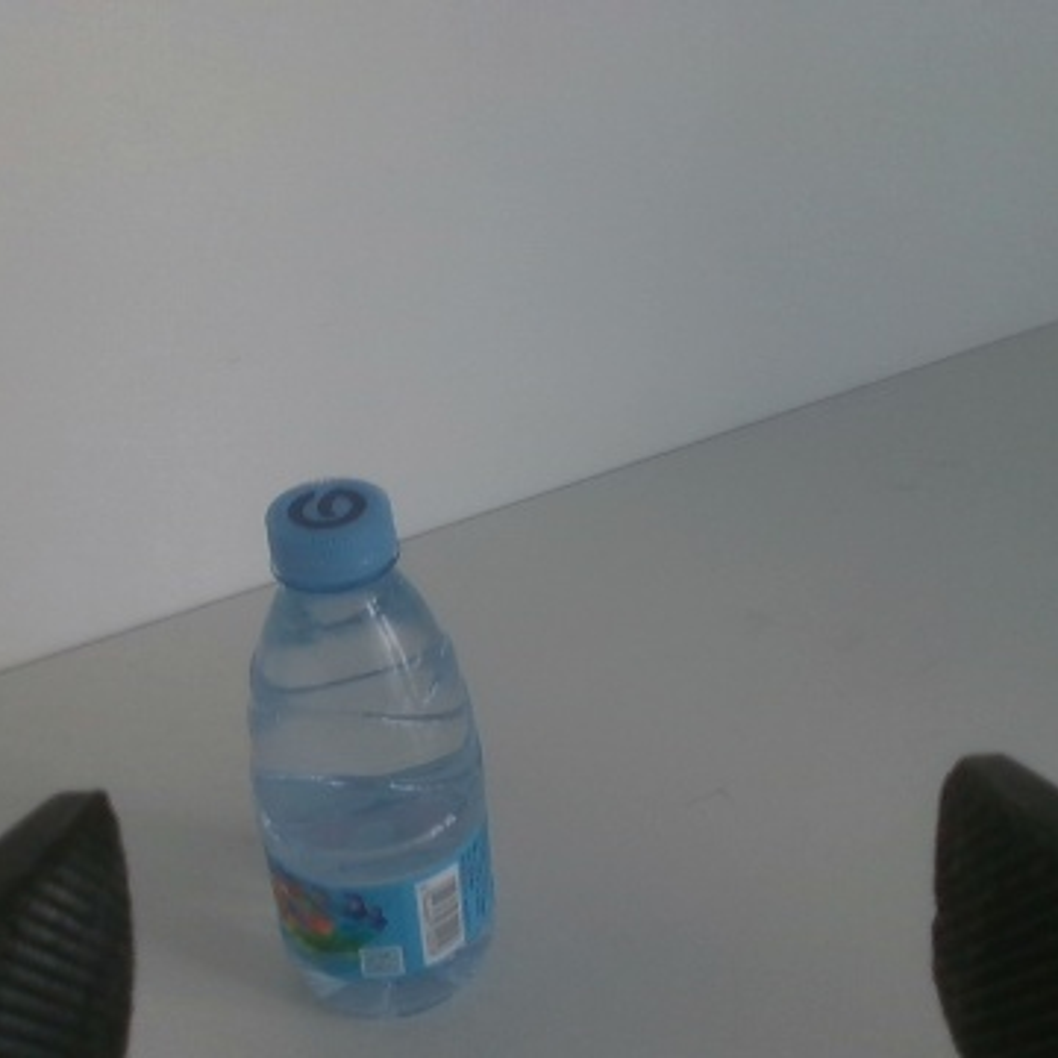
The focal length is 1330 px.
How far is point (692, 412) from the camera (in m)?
0.676
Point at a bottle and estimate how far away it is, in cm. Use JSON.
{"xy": [365, 739], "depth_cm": 35.1}
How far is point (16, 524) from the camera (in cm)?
54.8
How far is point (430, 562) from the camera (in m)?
0.648
